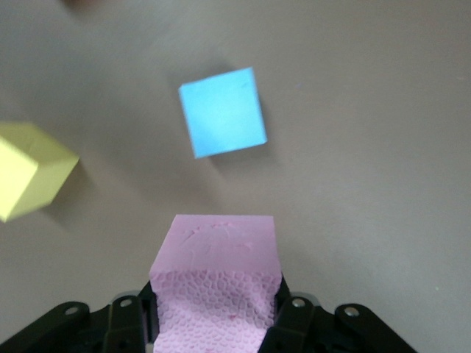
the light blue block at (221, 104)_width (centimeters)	6.2
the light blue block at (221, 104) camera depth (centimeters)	23.3
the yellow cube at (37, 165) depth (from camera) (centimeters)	24.0
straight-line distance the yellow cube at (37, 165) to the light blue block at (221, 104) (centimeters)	16.5
